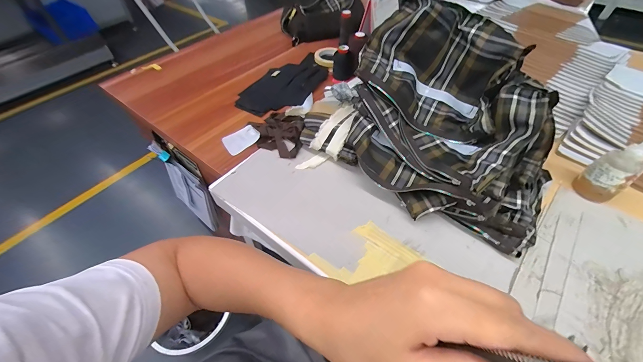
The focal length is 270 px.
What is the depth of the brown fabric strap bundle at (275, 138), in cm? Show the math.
Endpoints: (247, 123), (303, 123)
Actual span ≈ 13.4 cm
Span in pixels = 303 - 247 = 56 px
Distance = focal length × actual span / span in pixels = 270 × 13.4 / 56 = 64.6 cm
